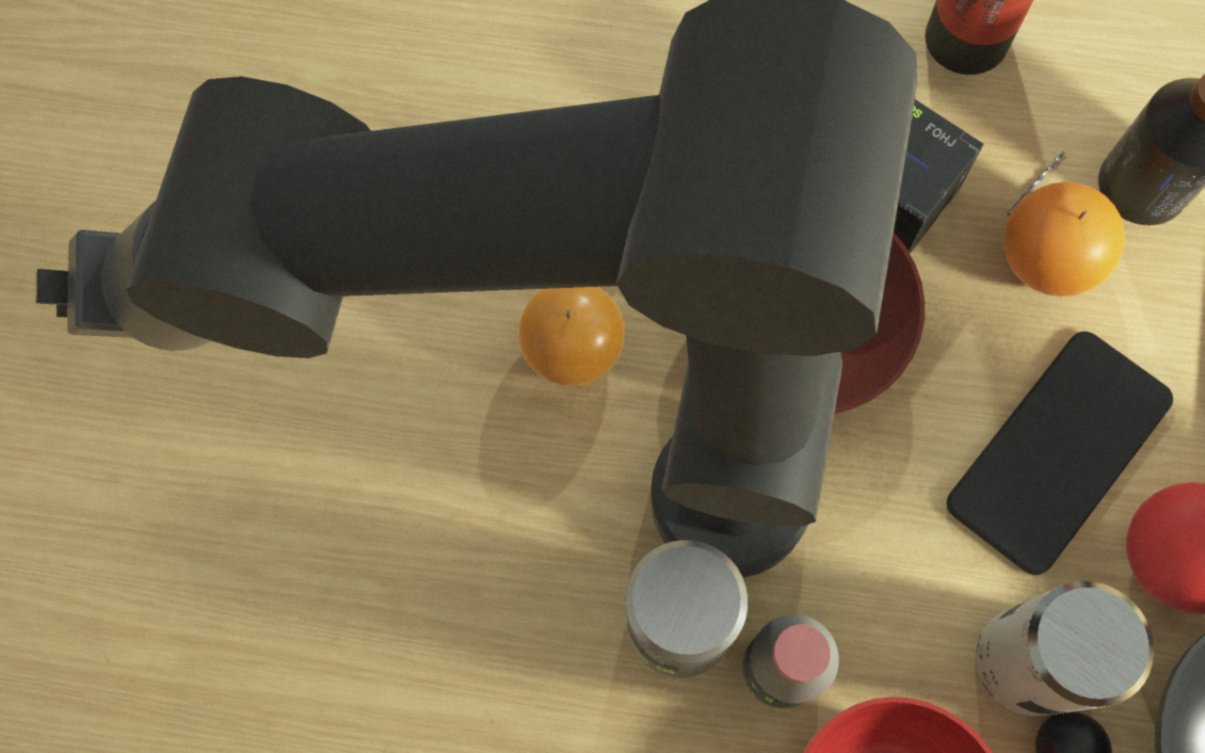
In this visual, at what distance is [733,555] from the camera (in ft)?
2.616

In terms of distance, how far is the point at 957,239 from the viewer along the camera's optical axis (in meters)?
0.890

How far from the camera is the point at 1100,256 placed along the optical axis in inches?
32.30

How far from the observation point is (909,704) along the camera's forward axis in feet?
2.490

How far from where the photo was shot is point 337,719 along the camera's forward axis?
0.810m

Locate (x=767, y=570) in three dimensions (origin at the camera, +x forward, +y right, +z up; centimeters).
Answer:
(82.9, 10.5, -12.3)

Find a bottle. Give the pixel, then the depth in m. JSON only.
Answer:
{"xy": [790, 662], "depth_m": 0.703}

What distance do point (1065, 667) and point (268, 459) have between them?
50.3 cm

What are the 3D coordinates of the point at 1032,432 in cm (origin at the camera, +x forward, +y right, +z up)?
(84.1, 27.6, -3.6)

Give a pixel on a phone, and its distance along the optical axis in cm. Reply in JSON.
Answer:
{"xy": [1059, 453], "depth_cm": 83.7}

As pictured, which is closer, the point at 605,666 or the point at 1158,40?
the point at 605,666

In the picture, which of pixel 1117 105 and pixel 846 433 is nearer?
pixel 846 433

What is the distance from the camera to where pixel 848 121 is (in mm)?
366

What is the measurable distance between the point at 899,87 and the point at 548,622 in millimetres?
517

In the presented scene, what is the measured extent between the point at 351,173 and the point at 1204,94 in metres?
0.558

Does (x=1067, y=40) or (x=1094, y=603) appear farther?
(x=1067, y=40)

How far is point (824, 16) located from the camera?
1.216 ft

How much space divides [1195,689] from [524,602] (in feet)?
1.345

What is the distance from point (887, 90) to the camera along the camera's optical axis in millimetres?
376
